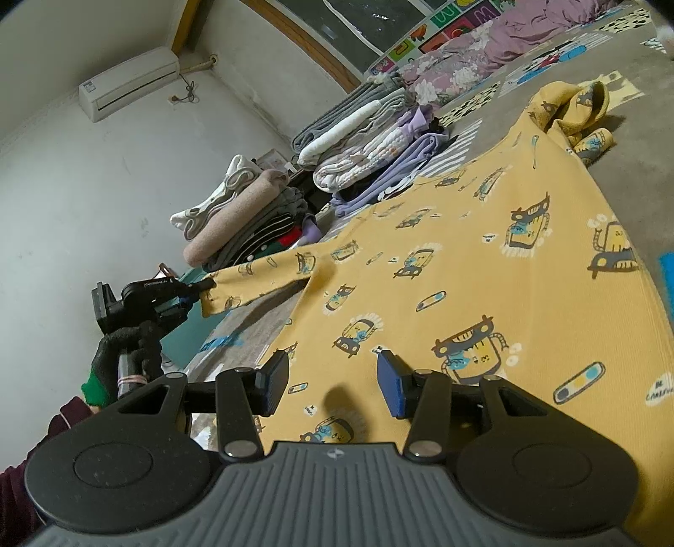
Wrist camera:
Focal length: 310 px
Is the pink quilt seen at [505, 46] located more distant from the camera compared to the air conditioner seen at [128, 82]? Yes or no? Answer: No
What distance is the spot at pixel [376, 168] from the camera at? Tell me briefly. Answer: Relative to the camera, the spot at pixel [376, 168] sits at a depth of 0.536 m.
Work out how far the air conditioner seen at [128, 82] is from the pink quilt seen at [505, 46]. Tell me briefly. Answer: The air conditioner seen at [128, 82] and the pink quilt seen at [505, 46] are 2.260 m apart.
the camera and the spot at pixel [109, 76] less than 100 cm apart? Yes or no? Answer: No
